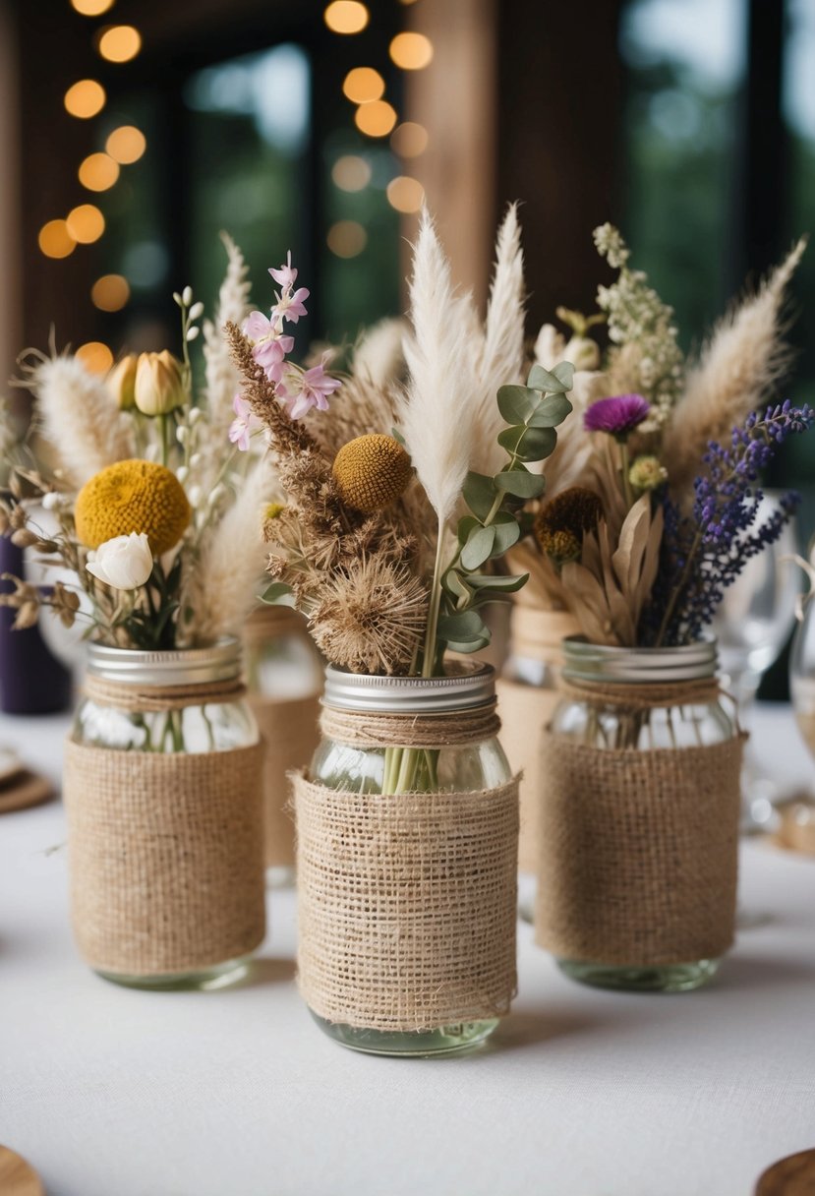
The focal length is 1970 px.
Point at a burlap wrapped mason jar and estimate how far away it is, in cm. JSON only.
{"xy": [406, 865], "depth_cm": 82.8}
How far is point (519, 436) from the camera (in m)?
0.826
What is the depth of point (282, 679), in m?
1.131
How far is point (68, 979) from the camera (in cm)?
94.2
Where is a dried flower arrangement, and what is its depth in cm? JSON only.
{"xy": [402, 465], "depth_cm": 81.4}
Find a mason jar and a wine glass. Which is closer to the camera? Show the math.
Mason jar: pixel (405, 781), depth ≈ 83.7 cm
Wine glass: pixel (757, 645), depth ≈ 123.7 cm
Depths: 83.7 < 123.7
Answer: mason jar
